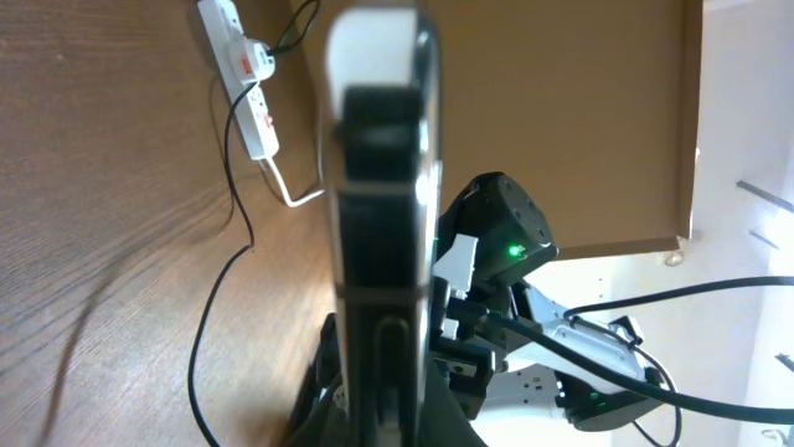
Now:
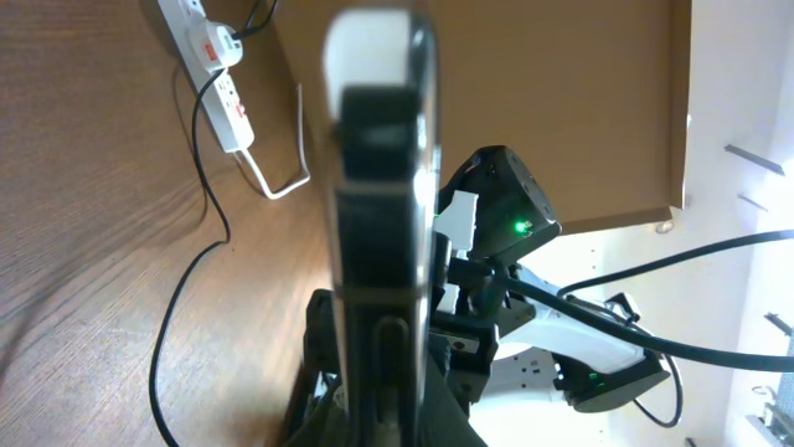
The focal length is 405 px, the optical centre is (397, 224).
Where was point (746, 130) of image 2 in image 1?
[758, 168]
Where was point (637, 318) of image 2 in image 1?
[639, 341]
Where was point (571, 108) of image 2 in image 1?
[582, 136]
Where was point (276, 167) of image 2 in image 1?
[296, 176]
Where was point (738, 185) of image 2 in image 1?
[750, 222]
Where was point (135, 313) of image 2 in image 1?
[165, 301]
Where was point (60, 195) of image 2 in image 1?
[110, 187]
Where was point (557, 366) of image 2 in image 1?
[559, 384]
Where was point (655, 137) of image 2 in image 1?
[664, 167]
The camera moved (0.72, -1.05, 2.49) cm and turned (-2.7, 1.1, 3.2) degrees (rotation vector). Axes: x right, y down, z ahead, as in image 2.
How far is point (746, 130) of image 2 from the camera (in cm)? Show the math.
In image 1: (758, 168)
Lens distortion: small
Corrected for the turn = (758, 168) rotated by (2.7, -1.1, -3.2) degrees = (743, 130)
Shift in x = 743 - 746 = -3 px, too small to triangulate
Estimated depth ≈ 245.5 cm
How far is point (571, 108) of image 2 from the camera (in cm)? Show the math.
In image 1: (582, 136)
Lens distortion: small
Corrected for the turn = (582, 136) rotated by (2.7, -1.1, -3.2) degrees = (569, 107)
Shift in x = 569 - 571 = -2 px, too small to triangulate
Estimated depth ≈ 83.6 cm
